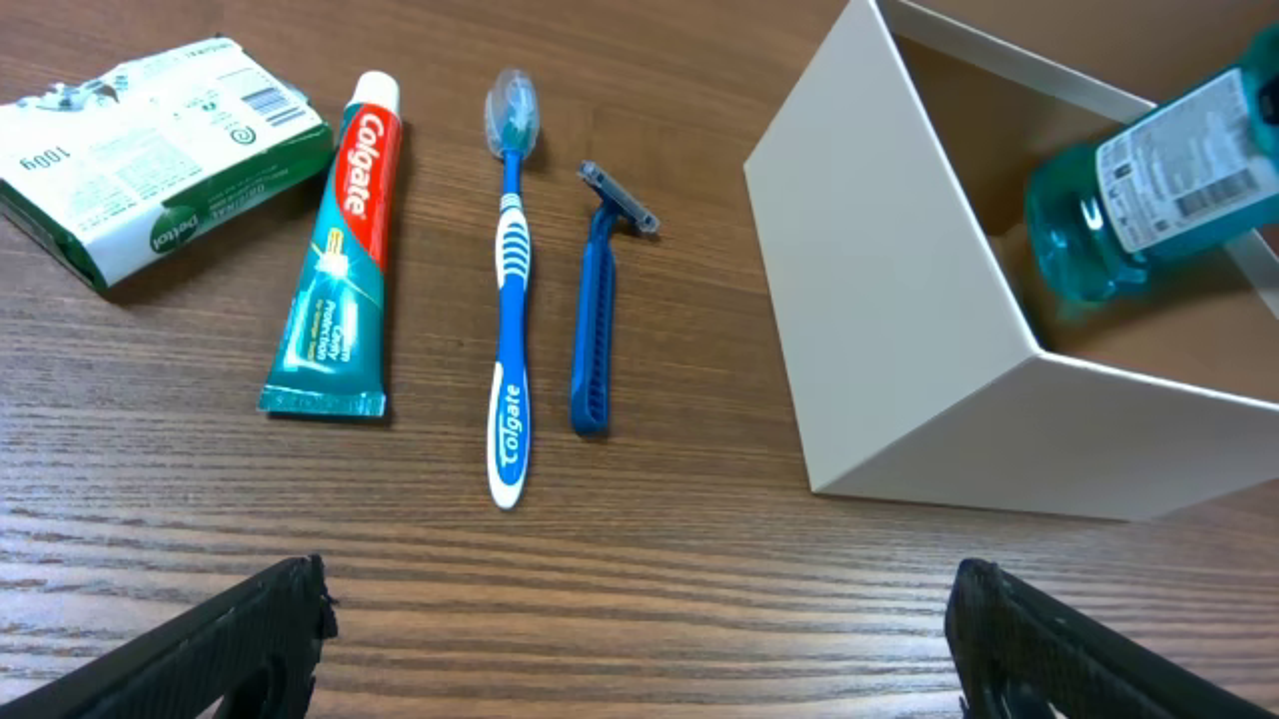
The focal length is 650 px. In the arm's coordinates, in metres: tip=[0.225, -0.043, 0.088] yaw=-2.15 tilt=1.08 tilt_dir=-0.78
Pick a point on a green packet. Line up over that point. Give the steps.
Green packet: pixel (148, 150)
Spot straight below the gripper: (503, 682)
Offset right in the picture ≈ -0.127 m
Offset up in the picture ≈ 0.131 m
Picture right, in the arm's axes = (cos(yaw), sin(yaw)) = (cos(-2.15), sin(-2.15)) = (-0.547, -0.837)
Picture up, in the arm's axes = (-sin(yaw), cos(yaw)) = (0.837, -0.547)
Move = offset right · picture right + offset up · picture up = -0.127 · (-0.547, -0.837) + 0.131 · (0.837, -0.547) = (0.179, 0.035) m
Goal = tip + move = (0.225, -0.043) + (0.179, 0.035) = (0.404, -0.008) m
Distance to move = √(0.179² + 0.035²) = 0.182 m
Lined up before moving (within 0.02 m)? 0.182 ≥ 0.02, so no
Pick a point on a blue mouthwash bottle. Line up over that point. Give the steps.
Blue mouthwash bottle: pixel (1140, 198)
Spot straight below the gripper: (503, 682)
Offset right in the picture ≈ 0.244 m
Offset up in the picture ≈ 0.199 m
Picture right, in the arm's axes = (cos(yaw), sin(yaw)) = (cos(-2.15), sin(-2.15)) = (-0.547, -0.837)
Picture up, in the arm's axes = (-sin(yaw), cos(yaw)) = (0.837, -0.547)
Move = offset right · picture right + offset up · picture up = 0.244 · (-0.547, -0.837) + 0.199 · (0.837, -0.547) = (0.033, -0.313) m
Goal = tip + move = (0.225, -0.043) + (0.033, -0.313) = (0.258, -0.356) m
Distance to move = √(0.033² + (-0.313)²) = 0.315 m
Lined up before moving (within 0.02 m)? 0.315 ≥ 0.02, so no
